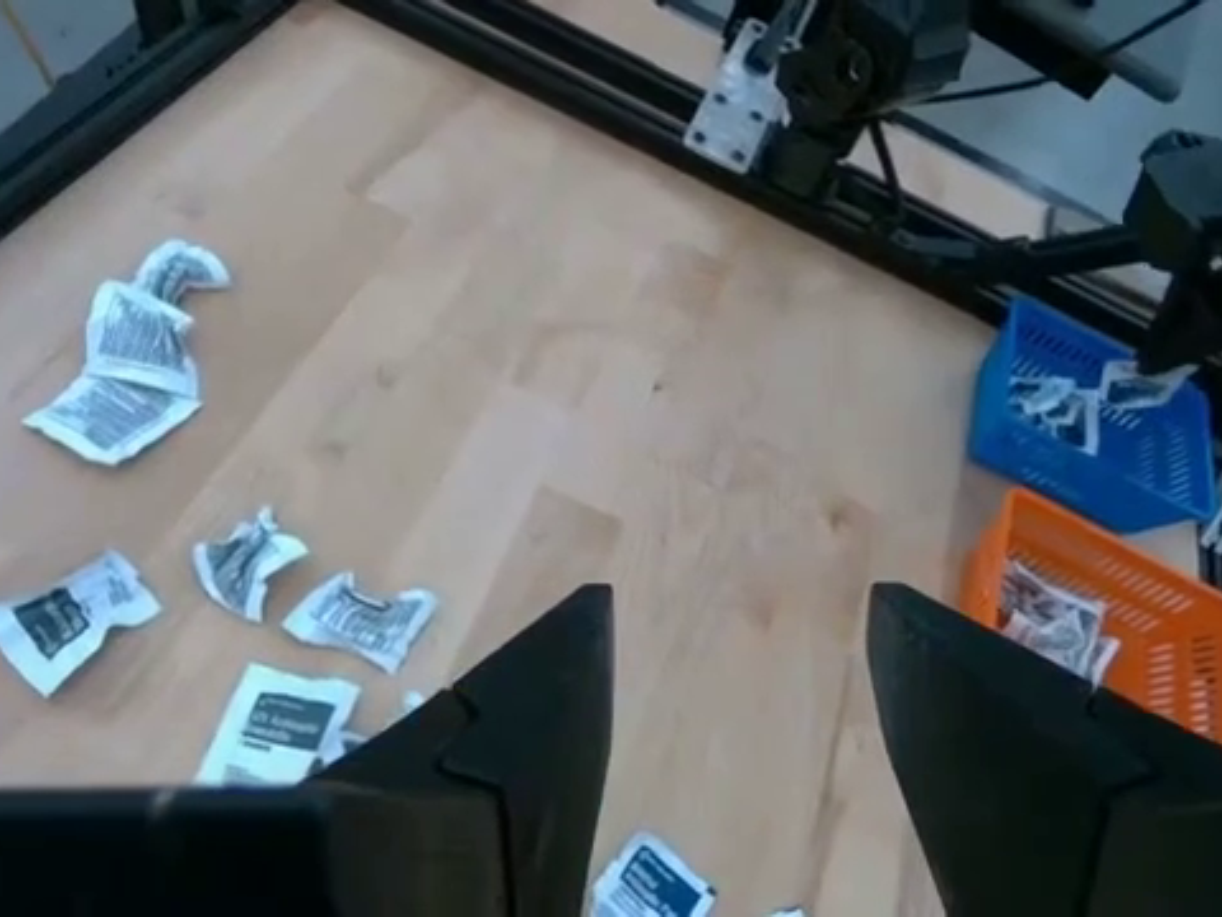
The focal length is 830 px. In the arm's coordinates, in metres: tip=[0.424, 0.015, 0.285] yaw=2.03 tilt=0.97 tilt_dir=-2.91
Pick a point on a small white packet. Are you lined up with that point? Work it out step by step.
Small white packet: pixel (47, 627)
Where the gripper would land if lowered vertically: (468, 881)
Error right in the image ≈ -0.180 m
Error up in the image ≈ 0.083 m
Image right, in the arm's axes = (cos(yaw), sin(yaw)) = (cos(2.03), sin(2.03)) = (-0.443, 0.896)
Image up, in the arm's axes = (-sin(yaw), cos(yaw)) = (-0.896, -0.443)
Move = error right · image right + error up · image up = -0.180 · (-0.443, 0.896) + 0.083 · (-0.896, -0.443) = (0.005, -0.198) m
Goal = tip + move = (0.424, 0.015) + (0.005, -0.198) = (0.429, -0.183) m
Length of the move = √(0.005² + (-0.198)²) = 0.198 m
Lined up (within 0.02 m)? 0.198 ≥ 0.02, so no
